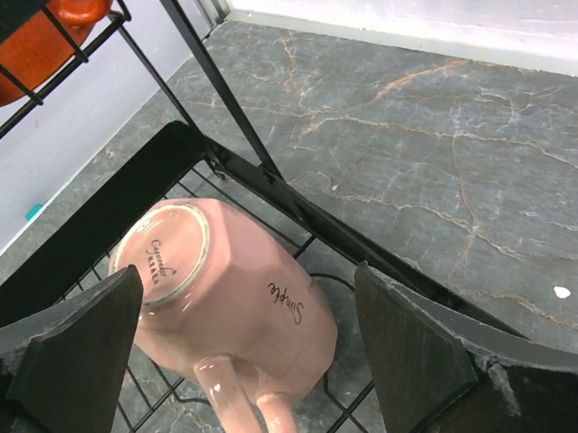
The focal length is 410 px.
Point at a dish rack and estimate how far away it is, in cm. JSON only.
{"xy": [181, 166], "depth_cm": 36.7}
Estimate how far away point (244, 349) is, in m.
0.167
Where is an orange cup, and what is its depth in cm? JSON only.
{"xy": [33, 52], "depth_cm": 14.4}
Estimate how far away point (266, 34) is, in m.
0.477
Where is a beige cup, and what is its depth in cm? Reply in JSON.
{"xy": [237, 326], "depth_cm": 16.1}
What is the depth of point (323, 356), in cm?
20.9
